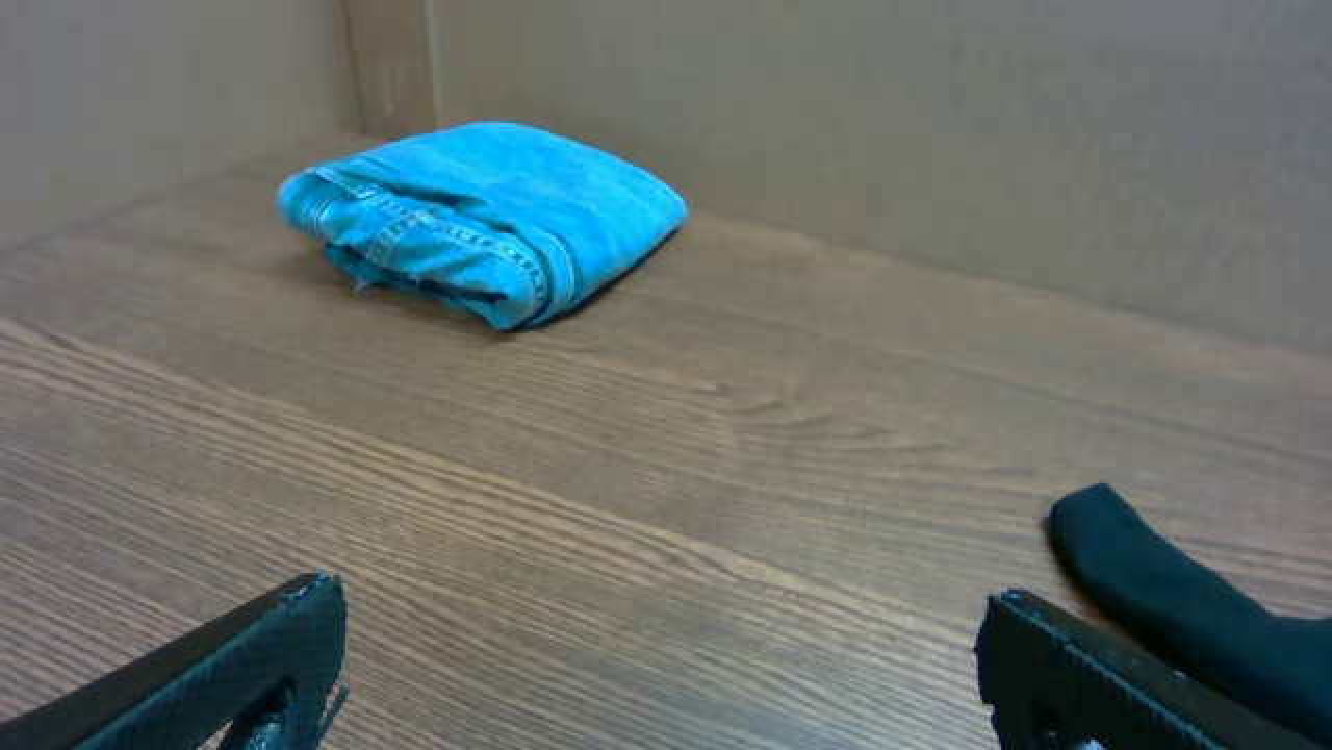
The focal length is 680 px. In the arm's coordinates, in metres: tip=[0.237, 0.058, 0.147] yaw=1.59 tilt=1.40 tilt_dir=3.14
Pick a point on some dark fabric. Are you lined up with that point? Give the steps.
Dark fabric: at (1251, 653)
Where the gripper would land if lowered straight down: below the picture
Error right in the picture ≈ 0.256 m
Error up in the picture ≈ 0.098 m
Picture right, in the arm's axes = (cos(yaw), sin(yaw)) = (cos(1.59), sin(1.59)) = (-0.019, 1.000)
Picture up, in the arm's axes = (-sin(yaw), cos(yaw)) = (-1.000, -0.019)
Move = error right × picture right + error up × picture up = 0.256 × (-0.019, 1.000) + 0.098 × (-1.000, -0.019) = (-0.103, 0.254) m
New position = tip + move = (0.237, 0.058) + (-0.103, 0.254) = (0.134, 0.312) m
Distance to move = √((-0.103)² + 0.254²) = 0.274 m
Lined up (within 0.02 m)? 0.274 ≥ 0.02, so no
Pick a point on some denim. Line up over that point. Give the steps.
Denim: at (483, 215)
Where the gripper would land if lowered straight down: below the picture
Error right in the picture ≈ -0.106 m
Error up in the picture ≈ 0.349 m
Picture right, in the arm's axes = (cos(yaw), sin(yaw)) = (cos(1.59), sin(1.59)) = (-0.019, 1.000)
Picture up, in the arm's axes = (-sin(yaw), cos(yaw)) = (-1.000, -0.019)
Move = error right × picture right + error up × picture up = -0.106 × (-0.019, 1.000) + 0.349 × (-1.000, -0.019) = (-0.347, -0.113) m
New position = tip + move = (0.237, 0.058) + (-0.347, -0.113) = (-0.110, -0.055) m
Distance to move = √((-0.347)² + (-0.113)²) = 0.365 m
Already lined up (within 0.02 m)? 0.365 ≥ 0.02, so no
